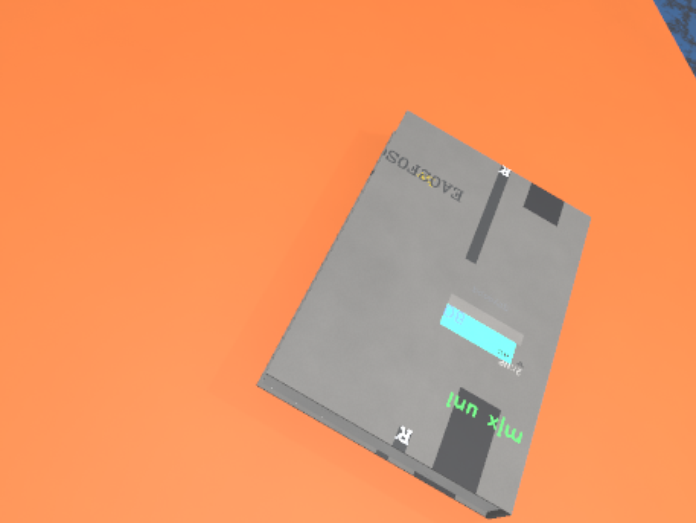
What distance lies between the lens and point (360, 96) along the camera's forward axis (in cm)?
37.1

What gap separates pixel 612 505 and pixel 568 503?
0.024m

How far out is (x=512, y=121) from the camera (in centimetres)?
40.3

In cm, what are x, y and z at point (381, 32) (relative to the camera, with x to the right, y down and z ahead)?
(2.0, -14.2, 40.1)

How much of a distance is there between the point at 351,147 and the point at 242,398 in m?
0.153

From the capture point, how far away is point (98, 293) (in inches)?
10.59

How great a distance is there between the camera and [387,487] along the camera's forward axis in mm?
276

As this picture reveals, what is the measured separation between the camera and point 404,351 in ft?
0.935

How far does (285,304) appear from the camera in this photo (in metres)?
0.297

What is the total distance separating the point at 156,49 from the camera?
1.106ft

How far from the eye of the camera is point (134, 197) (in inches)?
11.60

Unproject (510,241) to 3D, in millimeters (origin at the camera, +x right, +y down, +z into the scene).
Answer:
(82, -10, 334)

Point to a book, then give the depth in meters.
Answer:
(437, 317), 0.298 meters
